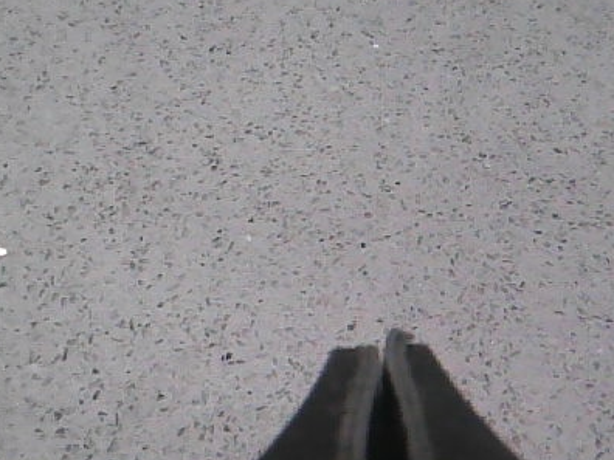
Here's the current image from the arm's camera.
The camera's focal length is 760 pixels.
From the viewpoint of this photo, the spot at (293, 247) is 26.5 centimeters away.
Of the spot at (0, 296) and the spot at (276, 89), nearest the camera position is the spot at (0, 296).
The camera is separated from the spot at (585, 64) by 32.6 centimeters.
The scene depth at the spot at (566, 216) is 27.6 centimeters.
